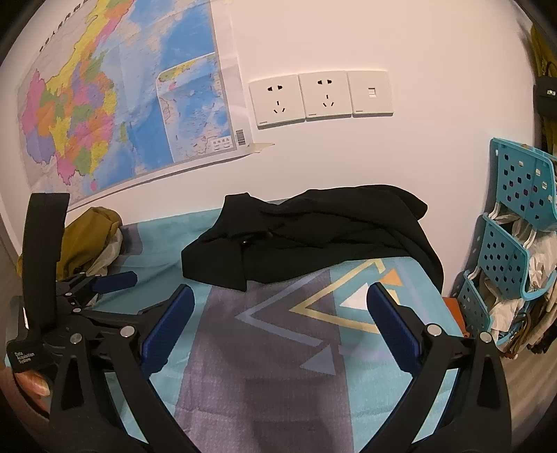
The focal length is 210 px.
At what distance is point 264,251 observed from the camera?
222mm

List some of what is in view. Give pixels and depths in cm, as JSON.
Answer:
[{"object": "map", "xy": [115, 98], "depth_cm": 21.8}]

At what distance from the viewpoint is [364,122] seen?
1.101 feet

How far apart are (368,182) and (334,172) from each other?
0.240 feet

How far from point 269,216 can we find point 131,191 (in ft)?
1.294

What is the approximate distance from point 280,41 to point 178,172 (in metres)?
0.284

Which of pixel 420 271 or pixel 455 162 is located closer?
pixel 420 271

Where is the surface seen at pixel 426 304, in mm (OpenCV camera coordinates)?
(121, 65, 137)

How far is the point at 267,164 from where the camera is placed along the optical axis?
1.268 ft

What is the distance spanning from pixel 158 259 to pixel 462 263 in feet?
2.591

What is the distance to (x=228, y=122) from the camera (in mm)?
243

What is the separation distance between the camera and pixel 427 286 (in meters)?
0.152

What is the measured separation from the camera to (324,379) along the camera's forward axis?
11.4 cm

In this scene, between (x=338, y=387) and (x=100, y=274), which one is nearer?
(x=338, y=387)

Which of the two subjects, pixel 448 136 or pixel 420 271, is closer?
pixel 420 271

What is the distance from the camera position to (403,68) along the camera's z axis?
10.75 inches

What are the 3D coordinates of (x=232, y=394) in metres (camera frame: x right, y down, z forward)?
(-0.031, 0.115, 0.111)

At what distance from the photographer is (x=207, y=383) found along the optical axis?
119 millimetres
